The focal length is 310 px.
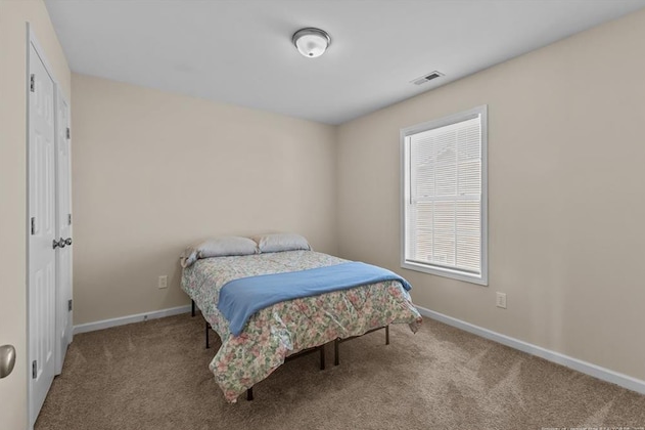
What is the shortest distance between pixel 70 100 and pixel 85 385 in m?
2.38

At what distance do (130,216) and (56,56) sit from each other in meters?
1.45

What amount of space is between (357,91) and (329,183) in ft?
5.10

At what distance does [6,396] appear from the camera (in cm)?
127

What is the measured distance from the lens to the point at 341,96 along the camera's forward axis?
3402 mm

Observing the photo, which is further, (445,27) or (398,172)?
(398,172)

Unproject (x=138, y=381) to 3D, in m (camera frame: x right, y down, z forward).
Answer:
(-1.25, 1.13, 2.09)

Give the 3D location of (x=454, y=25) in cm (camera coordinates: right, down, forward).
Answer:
(90, -130, 210)

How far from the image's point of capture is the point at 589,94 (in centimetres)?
214

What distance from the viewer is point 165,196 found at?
10.8ft

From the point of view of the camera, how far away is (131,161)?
3113 millimetres

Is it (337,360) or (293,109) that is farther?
(293,109)

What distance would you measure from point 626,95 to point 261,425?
3.02 m

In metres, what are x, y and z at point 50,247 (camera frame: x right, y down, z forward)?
(-1.74, 0.21, 1.97)

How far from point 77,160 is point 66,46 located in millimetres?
962

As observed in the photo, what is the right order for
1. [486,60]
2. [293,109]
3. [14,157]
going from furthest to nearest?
[293,109]
[486,60]
[14,157]

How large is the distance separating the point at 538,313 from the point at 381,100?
8.43 feet

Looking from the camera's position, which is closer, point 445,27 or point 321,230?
point 445,27

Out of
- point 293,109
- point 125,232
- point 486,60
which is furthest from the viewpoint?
point 293,109

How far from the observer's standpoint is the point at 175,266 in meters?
3.35

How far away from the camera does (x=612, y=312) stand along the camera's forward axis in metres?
2.05

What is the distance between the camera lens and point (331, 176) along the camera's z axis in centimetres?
455

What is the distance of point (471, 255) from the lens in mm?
2927
